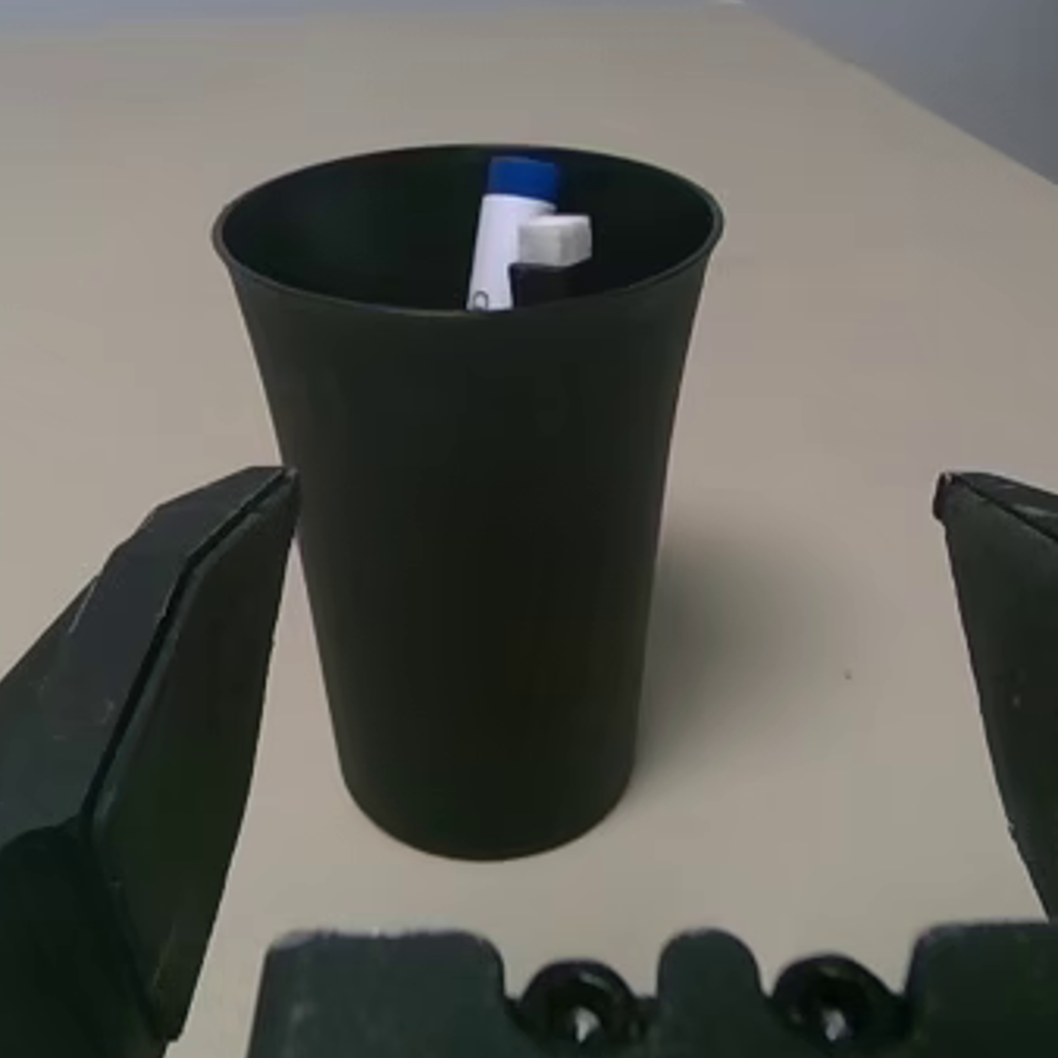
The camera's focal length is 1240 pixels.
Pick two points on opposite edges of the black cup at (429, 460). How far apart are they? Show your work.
True size ~ 13.3 cm
Edges: (371, 817), (482, 144)
Apparent size = sqrt((482 - 371)**2 + (817 - 144)**2) = 682 px
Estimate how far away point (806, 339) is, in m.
0.432
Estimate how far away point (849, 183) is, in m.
0.597
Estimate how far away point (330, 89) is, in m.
0.802
